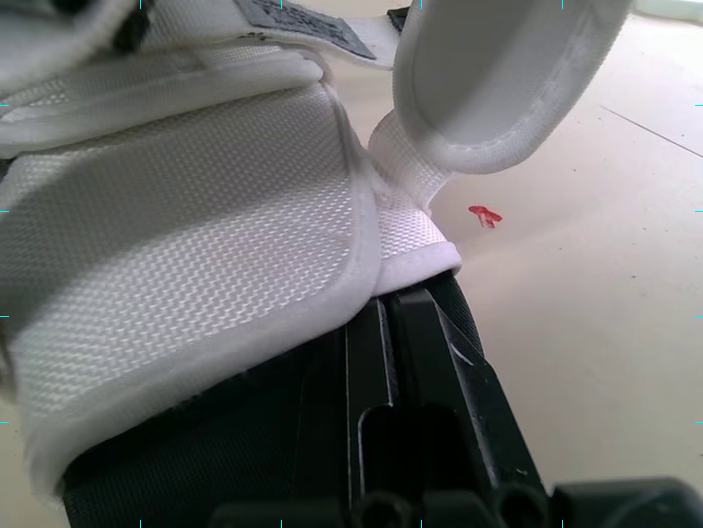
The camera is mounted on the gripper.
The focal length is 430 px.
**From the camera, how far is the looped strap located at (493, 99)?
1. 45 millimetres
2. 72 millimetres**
2

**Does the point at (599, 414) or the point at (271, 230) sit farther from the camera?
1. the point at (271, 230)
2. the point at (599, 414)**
2

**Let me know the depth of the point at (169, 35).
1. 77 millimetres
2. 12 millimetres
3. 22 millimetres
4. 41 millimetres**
1

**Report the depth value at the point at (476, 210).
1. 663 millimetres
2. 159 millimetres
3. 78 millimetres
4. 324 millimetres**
2

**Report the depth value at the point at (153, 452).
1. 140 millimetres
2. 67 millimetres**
2

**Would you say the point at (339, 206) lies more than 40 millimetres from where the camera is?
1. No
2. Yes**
2

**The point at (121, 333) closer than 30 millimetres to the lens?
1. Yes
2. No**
2

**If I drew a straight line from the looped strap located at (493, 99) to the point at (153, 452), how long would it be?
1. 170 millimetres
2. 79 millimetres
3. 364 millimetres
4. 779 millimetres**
2

